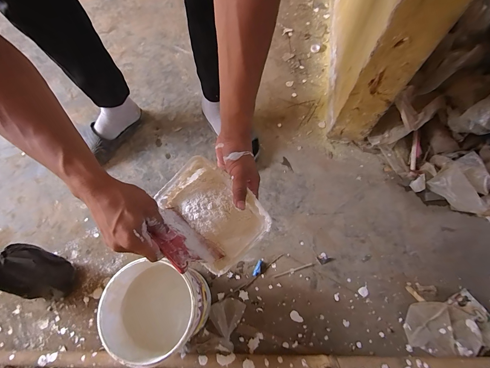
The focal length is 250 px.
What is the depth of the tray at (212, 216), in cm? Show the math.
Opposite edges: (173, 176), (249, 250)
True size ≈ 17.5 cm
Apparent size = √((249 - 173)² + (250 - 176)²) = 106 px
Depth = focal length × true size / apparent size = 250 × 17.5 / 106 = 41.3 cm
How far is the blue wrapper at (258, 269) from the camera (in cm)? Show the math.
Opposite edges: (261, 259), (254, 276)
True size ≈ 4.7 cm
Apparent size = √((261 - 254)² + (276 - 259)²) = 18 px
Depth = focal length × true size / apparent size = 250 × 4.7 / 18 = 65.3 cm
